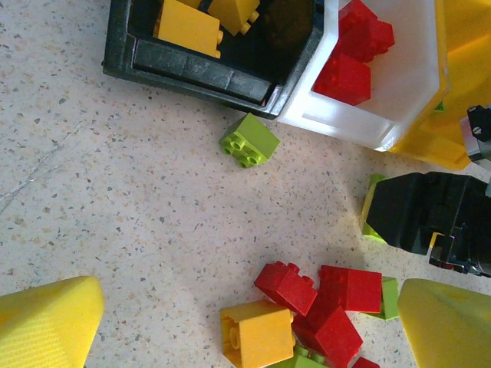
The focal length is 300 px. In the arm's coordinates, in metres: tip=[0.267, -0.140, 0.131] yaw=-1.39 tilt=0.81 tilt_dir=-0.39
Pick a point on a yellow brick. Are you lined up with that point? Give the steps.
Yellow brick: pixel (257, 333)
Going straight down, the gripper lands at: (160, 263)
Gap right in the picture ~ 0.055 m
Gap up in the picture ~ -0.043 m
Picture right, in the arm's axes = (cos(yaw), sin(yaw)) = (cos(-1.39), sin(-1.39)) = (0.180, -0.984)
Picture up, in the arm's axes = (-sin(yaw), cos(yaw)) = (0.984, 0.180)
Move = gap right * picture right + gap up * picture up = 0.055 * (0.180, -0.984) + (-0.043) * (0.984, 0.180) = (-0.032, -0.062) m
Target = tip + move = (0.267, -0.140) + (-0.032, -0.062) = (0.235, -0.202) m
Distance to move = sqrt((-0.032)**2 + (-0.062)**2) = 0.070 m
Lined up (within 0.02 m)? 0.070 >= 0.02, so no
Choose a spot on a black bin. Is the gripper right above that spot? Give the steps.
Black bin: pixel (207, 65)
Going straight down, the gripper lands at: (160, 263)
Gap right in the picture ~ 0.011 m
Gap up in the picture ~ 0.124 m
Picture right, in the arm's axes = (cos(yaw), sin(yaw)) = (cos(-1.39), sin(-1.39)) = (0.180, -0.984)
Picture up, in the arm's axes = (-sin(yaw), cos(yaw)) = (0.984, 0.180)
Move = gap right * picture right + gap up * picture up = 0.011 * (0.180, -0.984) + 0.124 * (0.984, 0.180) = (0.124, 0.011) m
Target = tip + move = (0.267, -0.140) + (0.124, 0.011) = (0.391, -0.129) m
Distance to move = sqrt(0.124**2 + 0.011**2) = 0.124 m
Lined up (within 0.02 m)? 0.124 >= 0.02, so no
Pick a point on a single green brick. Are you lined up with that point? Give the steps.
Single green brick: pixel (249, 140)
Going straight down, the gripper lands at: (160, 263)
Gap right in the picture ~ 0.048 m
Gap up in the picture ~ 0.083 m
Picture right, in the arm's axes = (cos(yaw), sin(yaw)) = (cos(-1.39), sin(-1.39)) = (0.180, -0.984)
Picture up, in the arm's axes = (-sin(yaw), cos(yaw)) = (0.984, 0.180)
Move = gap right * picture right + gap up * picture up = 0.048 * (0.180, -0.984) + 0.083 * (0.984, 0.180) = (0.090, -0.032) m
Target = tip + move = (0.267, -0.140) + (0.090, -0.032) = (0.357, -0.172) m
Distance to move = sqrt(0.090**2 + (-0.032)**2) = 0.096 m
Lined up (within 0.02 m)? 0.096 >= 0.02, so no
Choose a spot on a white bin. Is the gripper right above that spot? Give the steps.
White bin: pixel (418, 84)
Going straight down, the gripper lands at: (160, 263)
Gap right in the picture ~ 0.185 m
Gap up in the picture ~ 0.143 m
Picture right, in the arm's axes = (cos(yaw), sin(yaw)) = (cos(-1.39), sin(-1.39)) = (0.180, -0.984)
Picture up, in the arm's axes = (-sin(yaw), cos(yaw)) = (0.984, 0.180)
Move = gap right * picture right + gap up * picture up = 0.185 * (0.180, -0.984) + 0.143 * (0.984, 0.180) = (0.174, -0.156) m
Target = tip + move = (0.267, -0.140) + (0.174, -0.156) = (0.441, -0.296) m
Distance to move = sqrt(0.174**2 + (-0.156)**2) = 0.234 m
Lined up (within 0.02 m)? 0.234 >= 0.02, so no
